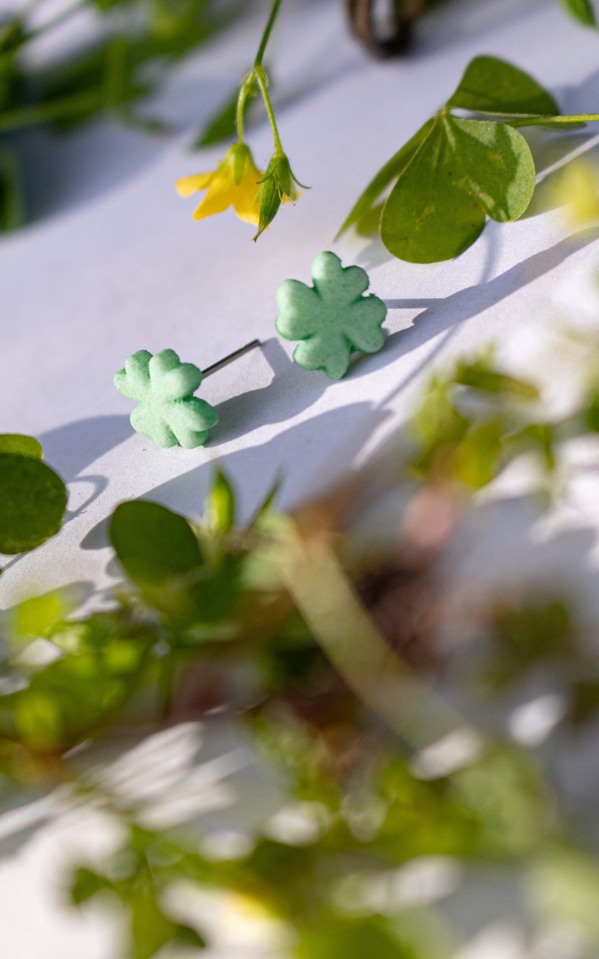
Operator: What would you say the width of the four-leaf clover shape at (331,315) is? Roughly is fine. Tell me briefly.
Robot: Around 1 centimeter, I'd say.
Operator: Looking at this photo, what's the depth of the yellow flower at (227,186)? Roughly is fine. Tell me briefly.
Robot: The yellow flower at (227,186) sits about 11 centimeters away.
